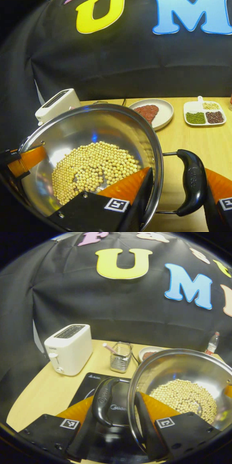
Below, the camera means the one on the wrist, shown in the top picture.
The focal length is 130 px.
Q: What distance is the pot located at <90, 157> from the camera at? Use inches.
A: Roughly 8.8 inches
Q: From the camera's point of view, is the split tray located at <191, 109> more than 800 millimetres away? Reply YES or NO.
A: NO
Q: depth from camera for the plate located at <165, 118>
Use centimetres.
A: Roughly 45.7 centimetres
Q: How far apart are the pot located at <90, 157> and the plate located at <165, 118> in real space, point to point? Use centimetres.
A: Roughly 33.8 centimetres
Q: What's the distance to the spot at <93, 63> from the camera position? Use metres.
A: Roughly 0.609 metres
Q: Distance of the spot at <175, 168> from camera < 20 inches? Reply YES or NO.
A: YES
